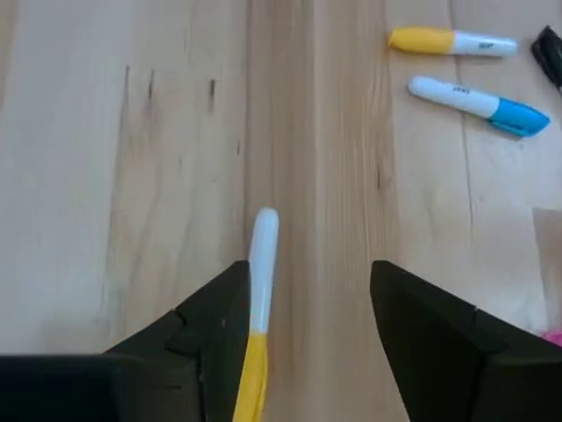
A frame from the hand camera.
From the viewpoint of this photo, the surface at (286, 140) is 179mm away.
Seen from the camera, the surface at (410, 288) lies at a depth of 86mm.
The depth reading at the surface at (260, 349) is 149mm.
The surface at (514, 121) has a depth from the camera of 212mm.
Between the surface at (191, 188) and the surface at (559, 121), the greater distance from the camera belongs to the surface at (559, 121).
